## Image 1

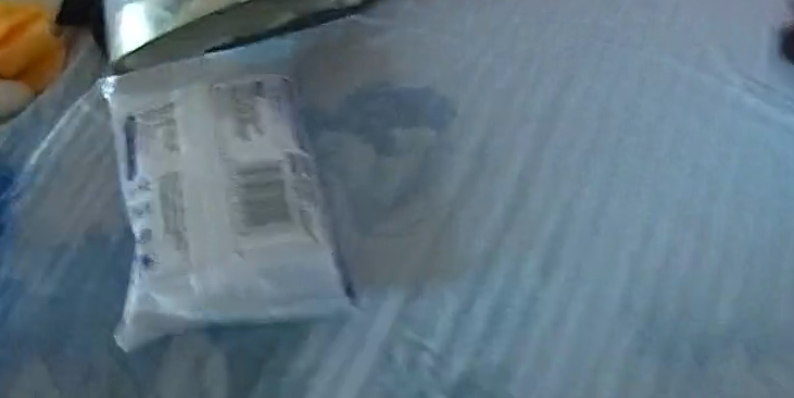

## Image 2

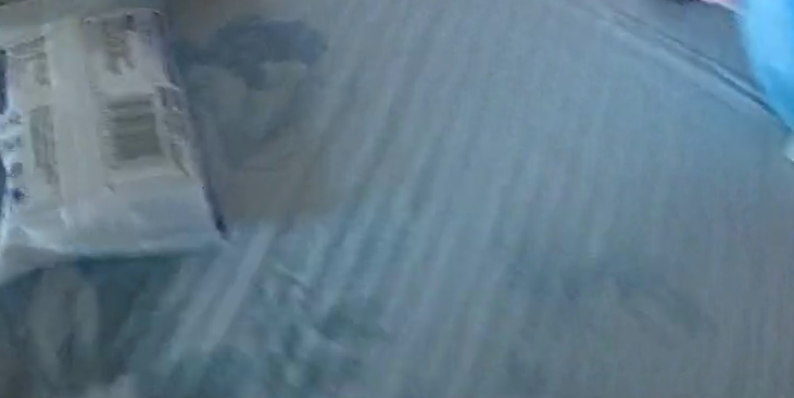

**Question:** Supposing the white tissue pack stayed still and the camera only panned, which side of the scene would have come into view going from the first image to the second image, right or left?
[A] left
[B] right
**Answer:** B

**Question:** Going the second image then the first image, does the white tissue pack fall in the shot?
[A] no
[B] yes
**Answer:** B

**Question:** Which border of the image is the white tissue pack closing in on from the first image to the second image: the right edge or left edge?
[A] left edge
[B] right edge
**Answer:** A

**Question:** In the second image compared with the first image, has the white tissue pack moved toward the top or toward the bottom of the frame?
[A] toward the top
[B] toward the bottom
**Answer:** A

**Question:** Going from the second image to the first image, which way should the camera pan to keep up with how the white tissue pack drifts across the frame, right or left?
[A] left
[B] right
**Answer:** B

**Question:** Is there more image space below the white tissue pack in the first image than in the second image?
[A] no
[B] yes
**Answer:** A

